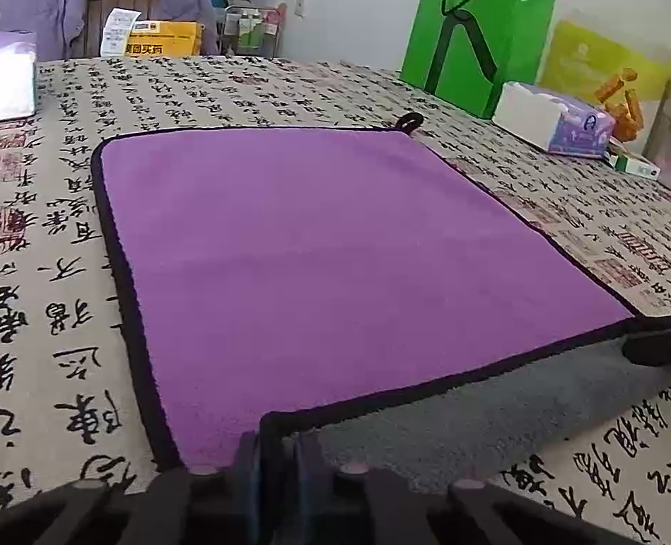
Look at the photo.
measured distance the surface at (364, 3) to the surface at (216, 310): 160.6 cm
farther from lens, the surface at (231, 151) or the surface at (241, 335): the surface at (231, 151)
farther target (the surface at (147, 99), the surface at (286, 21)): the surface at (286, 21)
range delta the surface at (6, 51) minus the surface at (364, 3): -119.8 cm
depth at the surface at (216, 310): 22.6 cm
